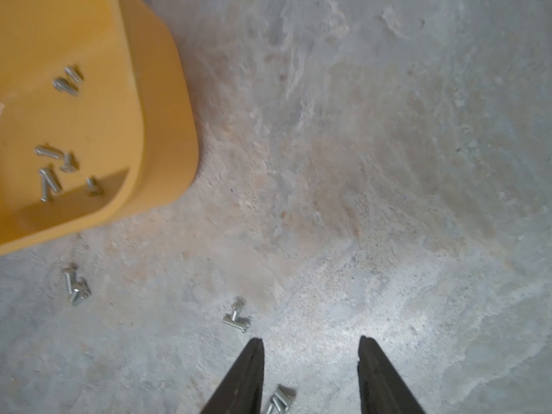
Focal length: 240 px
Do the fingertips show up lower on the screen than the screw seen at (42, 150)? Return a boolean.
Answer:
True.
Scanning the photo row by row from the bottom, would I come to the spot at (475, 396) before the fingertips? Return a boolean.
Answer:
True.
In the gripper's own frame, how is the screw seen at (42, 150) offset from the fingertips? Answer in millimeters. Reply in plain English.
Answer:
In the gripper's own frame, the offset from the fingertips to the screw seen at (42, 150) is 258 millimeters left, 31 millimeters up and 168 millimeters forward.
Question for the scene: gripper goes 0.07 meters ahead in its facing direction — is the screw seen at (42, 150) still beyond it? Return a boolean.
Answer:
True
